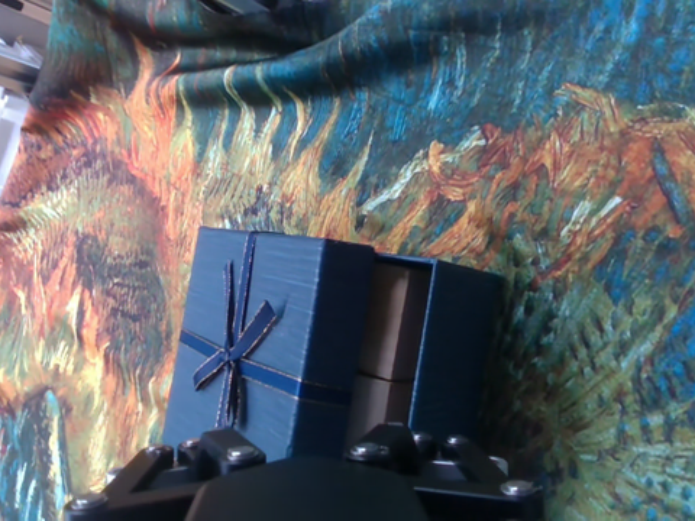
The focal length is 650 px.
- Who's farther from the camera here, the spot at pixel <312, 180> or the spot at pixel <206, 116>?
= spot at pixel <206, 116>
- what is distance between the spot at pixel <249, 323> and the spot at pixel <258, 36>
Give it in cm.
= 22
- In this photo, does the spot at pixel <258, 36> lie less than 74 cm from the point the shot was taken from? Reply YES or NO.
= YES
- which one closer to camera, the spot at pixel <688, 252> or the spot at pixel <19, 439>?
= spot at pixel <688, 252>
